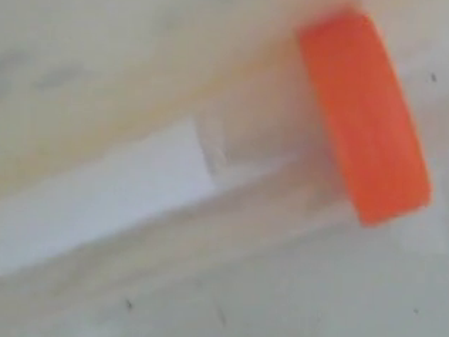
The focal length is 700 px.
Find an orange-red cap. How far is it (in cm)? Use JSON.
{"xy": [348, 63], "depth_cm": 11.0}
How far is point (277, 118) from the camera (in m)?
0.134
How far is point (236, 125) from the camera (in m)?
0.136
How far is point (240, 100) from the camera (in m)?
0.134
